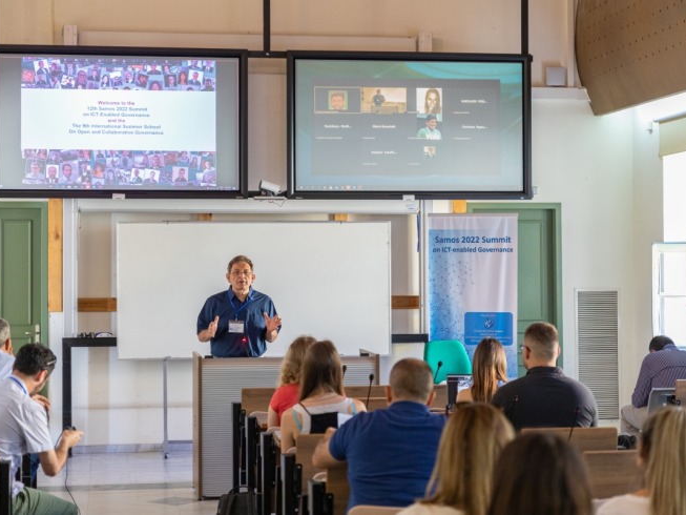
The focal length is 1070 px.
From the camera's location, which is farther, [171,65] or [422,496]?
[171,65]

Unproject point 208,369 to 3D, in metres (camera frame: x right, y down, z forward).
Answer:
(-0.89, 0.74, 7.12)

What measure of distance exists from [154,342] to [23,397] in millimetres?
4854

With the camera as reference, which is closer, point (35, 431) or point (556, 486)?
point (556, 486)

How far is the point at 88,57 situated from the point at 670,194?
531cm

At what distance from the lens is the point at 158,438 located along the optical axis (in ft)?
31.6

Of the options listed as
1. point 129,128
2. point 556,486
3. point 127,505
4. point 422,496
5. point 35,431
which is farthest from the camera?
point 129,128

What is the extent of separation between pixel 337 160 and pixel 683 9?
9.98ft

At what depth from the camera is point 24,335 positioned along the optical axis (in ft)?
31.2

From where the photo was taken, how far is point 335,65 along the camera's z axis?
9211mm

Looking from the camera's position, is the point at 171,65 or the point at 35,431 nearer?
the point at 35,431

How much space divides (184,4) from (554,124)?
3638mm

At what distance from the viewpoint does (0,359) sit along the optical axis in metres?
5.75

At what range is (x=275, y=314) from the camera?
7838 millimetres

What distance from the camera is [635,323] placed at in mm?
10364

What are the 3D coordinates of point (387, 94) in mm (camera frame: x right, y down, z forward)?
(385, -1424, 9330)

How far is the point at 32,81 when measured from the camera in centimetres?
887

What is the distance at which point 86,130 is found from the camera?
8952 millimetres

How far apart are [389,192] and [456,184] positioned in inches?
23.9

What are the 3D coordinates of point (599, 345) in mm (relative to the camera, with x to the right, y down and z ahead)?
(2473, 846, 10339)

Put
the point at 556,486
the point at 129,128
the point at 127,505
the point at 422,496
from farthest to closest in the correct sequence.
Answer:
1. the point at 129,128
2. the point at 127,505
3. the point at 422,496
4. the point at 556,486

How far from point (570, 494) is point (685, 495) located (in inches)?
28.9

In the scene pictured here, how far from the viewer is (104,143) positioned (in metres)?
8.98
